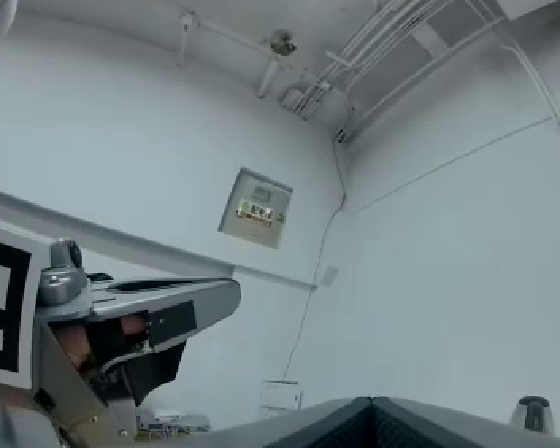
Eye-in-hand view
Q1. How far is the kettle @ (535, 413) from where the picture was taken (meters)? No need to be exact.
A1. The kettle @ (535, 413) sits about 0.25 m away.

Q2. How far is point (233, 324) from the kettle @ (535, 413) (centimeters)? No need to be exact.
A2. Around 170 cm, point to point.

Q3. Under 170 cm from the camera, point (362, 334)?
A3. Yes.

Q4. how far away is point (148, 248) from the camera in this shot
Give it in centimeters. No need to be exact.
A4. 166 cm from the camera.

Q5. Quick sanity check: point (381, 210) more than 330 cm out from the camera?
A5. No.

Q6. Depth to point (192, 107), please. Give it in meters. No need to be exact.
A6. About 1.97 m.

